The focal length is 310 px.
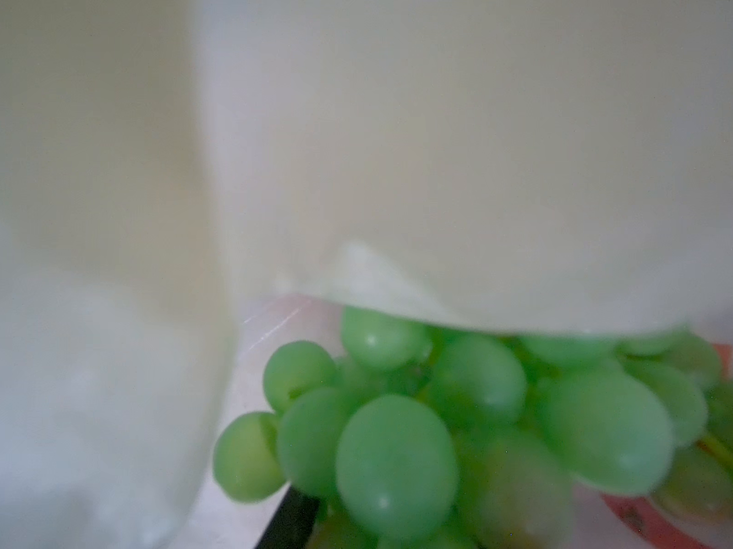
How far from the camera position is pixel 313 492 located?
0.071 metres

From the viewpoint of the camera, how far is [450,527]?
62 mm

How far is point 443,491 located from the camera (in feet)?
0.197

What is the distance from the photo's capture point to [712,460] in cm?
8.6

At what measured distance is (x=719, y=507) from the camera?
8.2 cm

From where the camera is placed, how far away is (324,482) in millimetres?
71

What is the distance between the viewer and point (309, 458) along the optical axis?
74mm
